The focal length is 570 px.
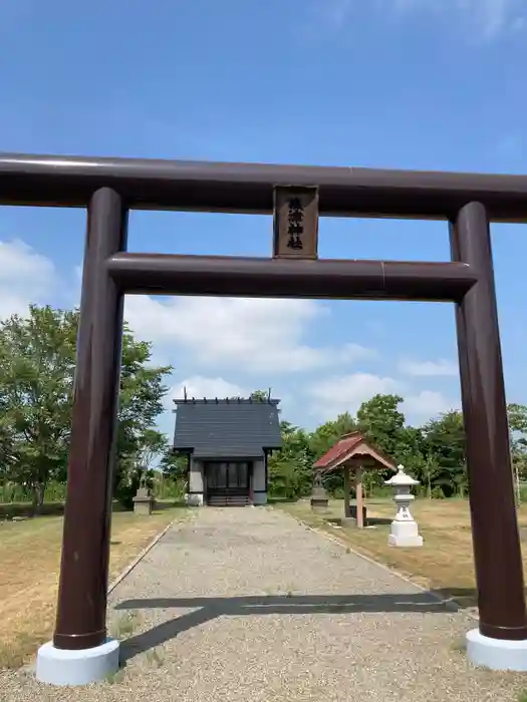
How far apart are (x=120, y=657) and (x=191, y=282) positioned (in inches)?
125

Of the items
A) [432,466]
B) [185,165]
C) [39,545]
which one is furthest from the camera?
[432,466]

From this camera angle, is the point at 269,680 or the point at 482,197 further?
the point at 482,197

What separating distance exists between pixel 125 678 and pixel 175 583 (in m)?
3.77

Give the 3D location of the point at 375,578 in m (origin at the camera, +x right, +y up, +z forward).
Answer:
(1.59, -3.21, 8.00)

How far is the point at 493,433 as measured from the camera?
4684mm

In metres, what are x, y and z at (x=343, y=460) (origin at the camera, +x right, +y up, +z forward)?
(2.05, -2.80, 14.41)

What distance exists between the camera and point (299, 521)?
16953 millimetres

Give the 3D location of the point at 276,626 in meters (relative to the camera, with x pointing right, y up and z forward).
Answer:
(0.13, -2.66, 5.46)

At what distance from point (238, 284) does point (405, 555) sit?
7.13m

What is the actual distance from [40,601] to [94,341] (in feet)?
12.8

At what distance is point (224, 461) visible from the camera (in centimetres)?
2562

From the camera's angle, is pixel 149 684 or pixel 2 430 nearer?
pixel 149 684

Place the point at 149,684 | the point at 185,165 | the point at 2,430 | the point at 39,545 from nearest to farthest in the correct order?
the point at 149,684 < the point at 185,165 < the point at 39,545 < the point at 2,430

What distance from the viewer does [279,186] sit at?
5156mm

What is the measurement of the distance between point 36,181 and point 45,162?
0.18 metres

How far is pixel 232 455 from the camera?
81.3ft

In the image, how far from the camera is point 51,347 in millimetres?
20938

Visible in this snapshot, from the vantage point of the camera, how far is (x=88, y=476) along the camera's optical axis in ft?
14.5

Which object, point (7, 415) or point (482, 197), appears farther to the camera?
point (7, 415)

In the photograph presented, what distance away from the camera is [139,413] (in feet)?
80.8

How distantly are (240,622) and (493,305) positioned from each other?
154 inches

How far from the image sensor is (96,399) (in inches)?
180
